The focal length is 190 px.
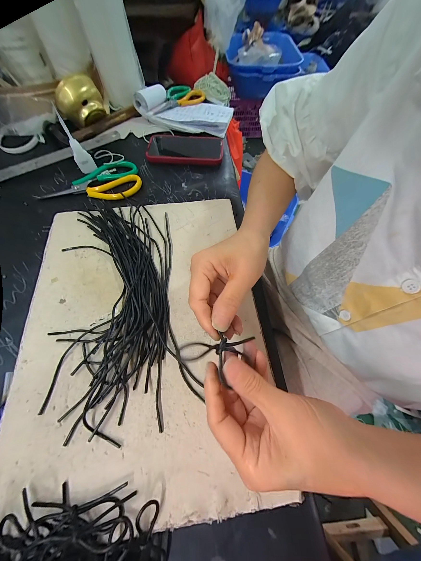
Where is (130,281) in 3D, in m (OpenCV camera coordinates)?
(-0.107, 0.001, 0.252)

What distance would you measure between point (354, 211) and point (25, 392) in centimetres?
40.6

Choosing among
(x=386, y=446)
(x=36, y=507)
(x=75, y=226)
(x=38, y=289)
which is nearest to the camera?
(x=386, y=446)

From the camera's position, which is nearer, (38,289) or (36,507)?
(36,507)

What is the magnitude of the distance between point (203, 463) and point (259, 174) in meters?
0.347

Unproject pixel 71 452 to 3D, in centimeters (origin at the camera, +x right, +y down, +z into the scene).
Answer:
(-13.8, 17.1, 18.7)

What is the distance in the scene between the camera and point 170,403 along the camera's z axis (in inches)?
8.09

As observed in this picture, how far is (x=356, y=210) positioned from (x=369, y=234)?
28mm

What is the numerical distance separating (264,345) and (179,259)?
6.65 inches

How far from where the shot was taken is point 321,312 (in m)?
0.255

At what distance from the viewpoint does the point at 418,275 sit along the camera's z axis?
0.549ft

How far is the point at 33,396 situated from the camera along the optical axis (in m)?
0.207

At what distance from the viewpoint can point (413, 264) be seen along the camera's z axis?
0.168 metres

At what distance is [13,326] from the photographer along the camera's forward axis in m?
0.265

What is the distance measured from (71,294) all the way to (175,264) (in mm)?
145

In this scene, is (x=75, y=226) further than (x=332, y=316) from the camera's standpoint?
Yes

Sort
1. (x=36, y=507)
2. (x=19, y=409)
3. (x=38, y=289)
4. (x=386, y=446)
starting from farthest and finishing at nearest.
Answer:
(x=38, y=289), (x=19, y=409), (x=36, y=507), (x=386, y=446)

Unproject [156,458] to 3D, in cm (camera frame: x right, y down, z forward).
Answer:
(-5.4, 17.7, 18.7)

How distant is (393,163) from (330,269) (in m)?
0.111

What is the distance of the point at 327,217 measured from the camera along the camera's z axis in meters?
0.214

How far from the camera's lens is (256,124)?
1941 mm

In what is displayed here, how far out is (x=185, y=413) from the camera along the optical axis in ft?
0.663
